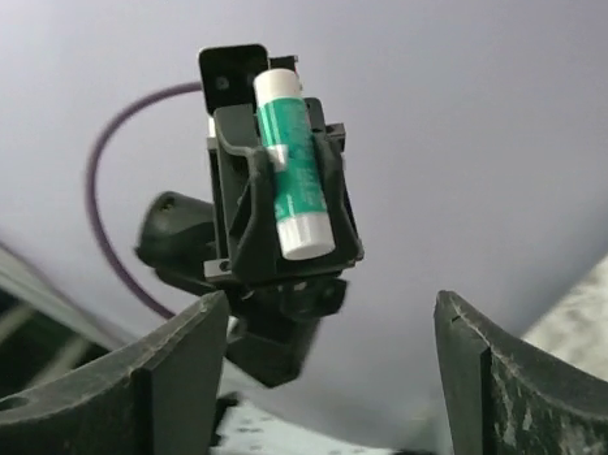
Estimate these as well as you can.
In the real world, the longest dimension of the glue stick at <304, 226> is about 3.1 in.
